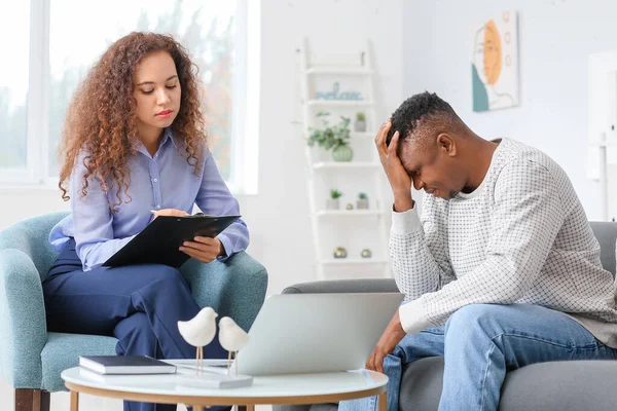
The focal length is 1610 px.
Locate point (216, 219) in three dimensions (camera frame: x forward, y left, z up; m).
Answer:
(4.04, 0.23, -0.03)

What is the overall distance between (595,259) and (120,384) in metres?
1.30

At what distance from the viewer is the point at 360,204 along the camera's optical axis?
9.10m

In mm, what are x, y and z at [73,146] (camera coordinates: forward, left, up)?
(4513, 659, 166)

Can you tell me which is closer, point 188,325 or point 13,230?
point 188,325

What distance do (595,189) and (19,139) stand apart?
2.96 meters

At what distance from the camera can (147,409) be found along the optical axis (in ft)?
11.6

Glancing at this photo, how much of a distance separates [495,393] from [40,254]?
2.10 m

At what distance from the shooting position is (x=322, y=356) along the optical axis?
3046 millimetres

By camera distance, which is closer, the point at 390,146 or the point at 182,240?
the point at 390,146

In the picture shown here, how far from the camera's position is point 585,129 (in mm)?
7039

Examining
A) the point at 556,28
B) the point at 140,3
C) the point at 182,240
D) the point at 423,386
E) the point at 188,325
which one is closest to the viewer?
the point at 188,325

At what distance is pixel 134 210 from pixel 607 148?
95.0 inches

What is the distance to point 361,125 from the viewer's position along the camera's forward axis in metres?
9.14

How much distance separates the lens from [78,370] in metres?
2.96

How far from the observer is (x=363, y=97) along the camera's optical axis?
9323 mm

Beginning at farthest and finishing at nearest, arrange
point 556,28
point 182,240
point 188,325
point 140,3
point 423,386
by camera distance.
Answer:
point 140,3 → point 556,28 → point 182,240 → point 423,386 → point 188,325

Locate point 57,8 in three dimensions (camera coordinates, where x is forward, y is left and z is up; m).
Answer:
(8.34, 1.30, 1.02)

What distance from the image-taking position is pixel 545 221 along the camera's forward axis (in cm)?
322

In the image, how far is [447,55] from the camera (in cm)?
885

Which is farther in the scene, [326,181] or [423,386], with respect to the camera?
[326,181]

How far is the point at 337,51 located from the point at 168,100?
478 cm

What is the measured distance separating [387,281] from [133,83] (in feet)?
2.99
